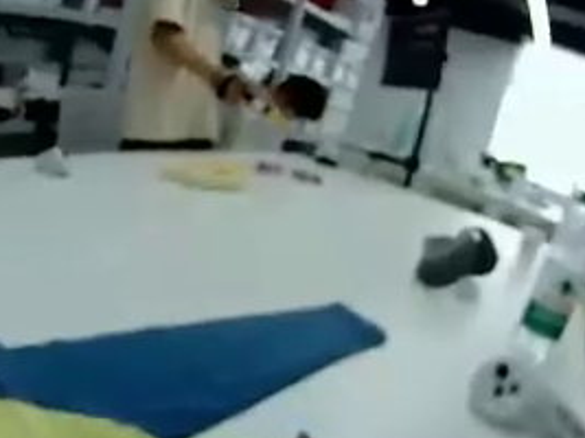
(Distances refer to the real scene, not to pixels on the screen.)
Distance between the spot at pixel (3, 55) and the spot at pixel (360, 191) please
2236 mm.

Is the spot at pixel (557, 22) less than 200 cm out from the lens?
No.

